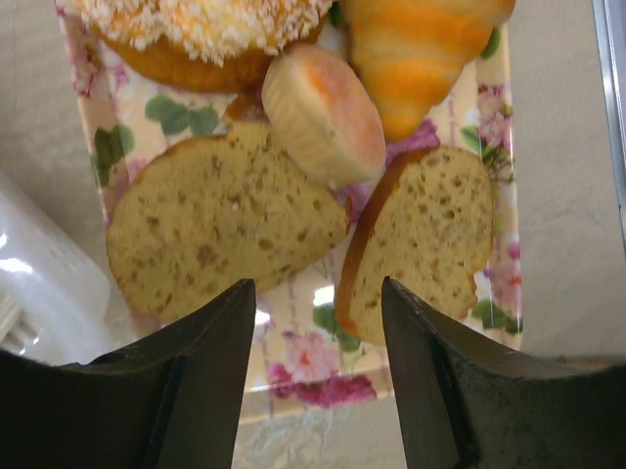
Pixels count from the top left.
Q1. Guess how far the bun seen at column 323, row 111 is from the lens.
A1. 14.5 cm.

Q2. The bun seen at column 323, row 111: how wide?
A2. 4.1 cm.

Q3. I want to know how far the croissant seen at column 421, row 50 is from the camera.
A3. 16.4 cm.

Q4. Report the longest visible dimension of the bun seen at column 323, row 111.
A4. 6.2 cm.

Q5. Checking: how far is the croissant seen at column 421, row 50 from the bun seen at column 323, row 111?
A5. 5.7 cm.

